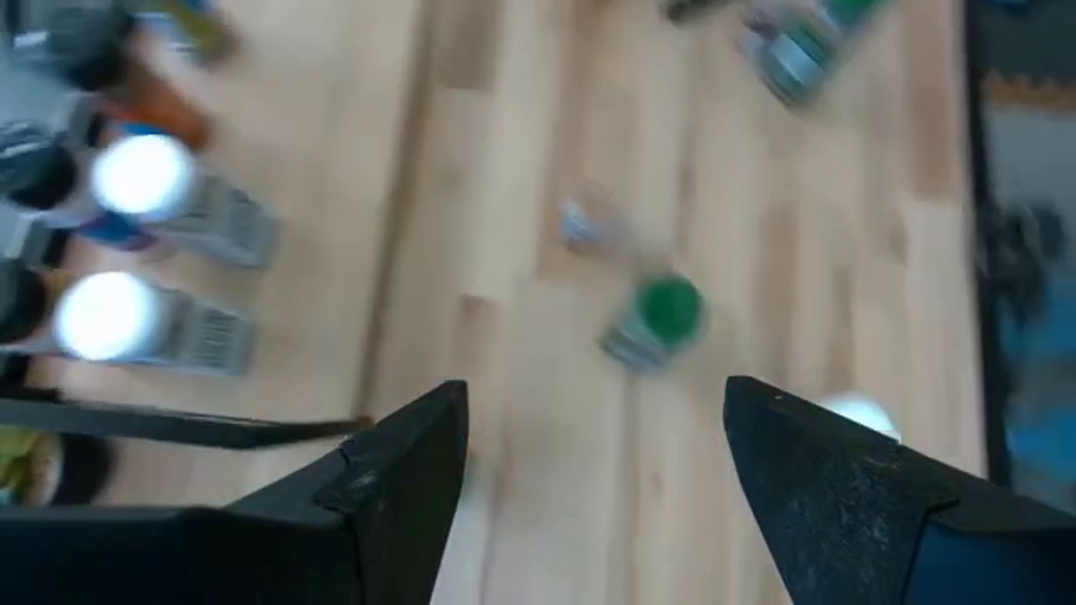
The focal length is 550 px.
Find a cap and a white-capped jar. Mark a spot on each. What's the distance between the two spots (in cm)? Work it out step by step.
Cap: pixel (39, 168), depth ~ 27.8 cm
White-capped jar: pixel (152, 184), depth ~ 27.8 cm
Offset across the image ~ 5.9 cm
Depth offset = 27.8 - 27.8 = 0.0 cm
Distance = sqrt(offset across the image**2 + depth offset**2) = sqrt(5.9**2 + 0.0**2) = 5.9 cm
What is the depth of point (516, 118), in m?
0.457
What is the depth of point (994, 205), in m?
0.448
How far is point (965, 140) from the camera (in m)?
0.461
